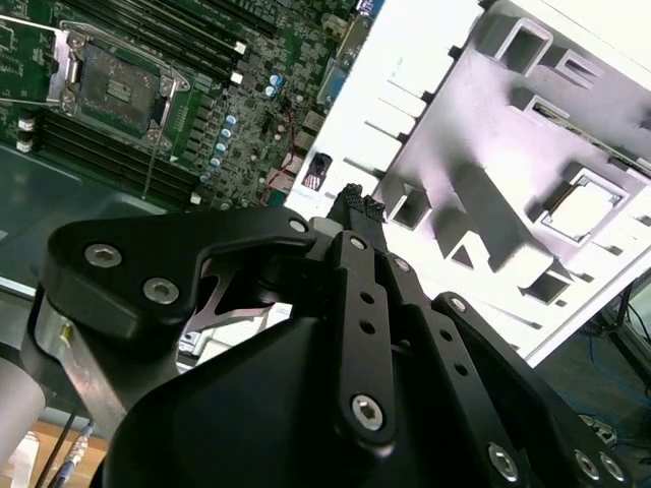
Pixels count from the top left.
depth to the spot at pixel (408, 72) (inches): 13.1
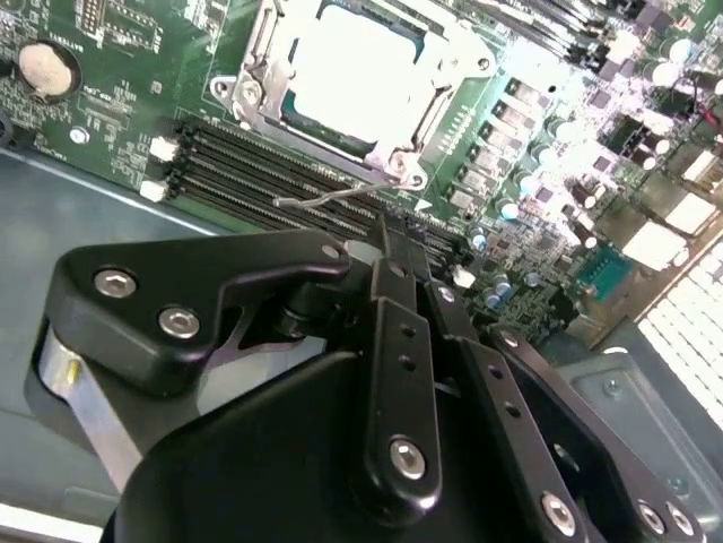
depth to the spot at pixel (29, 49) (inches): 6.9
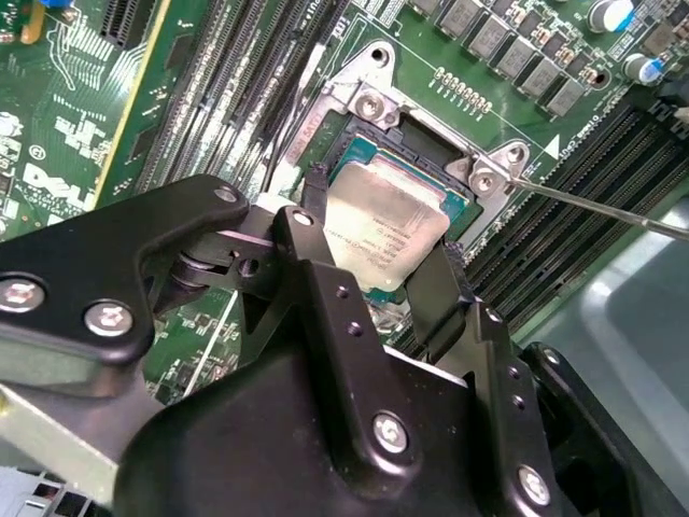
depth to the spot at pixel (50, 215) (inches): 6.2
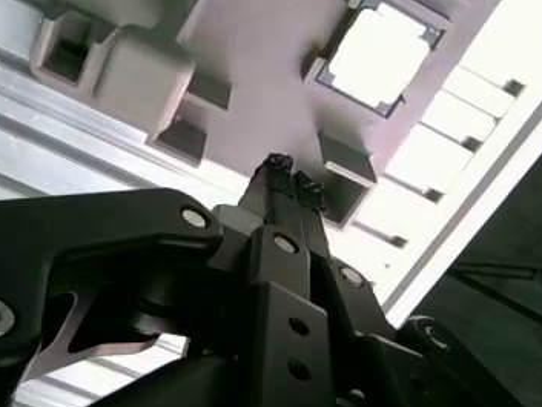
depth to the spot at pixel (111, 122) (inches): 14.7
